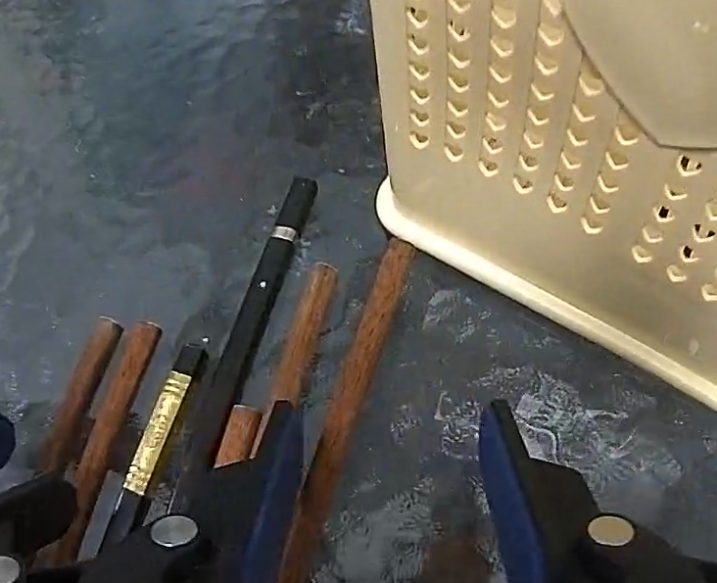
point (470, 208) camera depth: 14.5 cm
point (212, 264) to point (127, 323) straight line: 3.0 cm
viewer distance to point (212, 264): 17.1 cm
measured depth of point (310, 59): 21.7 cm
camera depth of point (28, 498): 10.6 cm
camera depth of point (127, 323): 16.3 cm
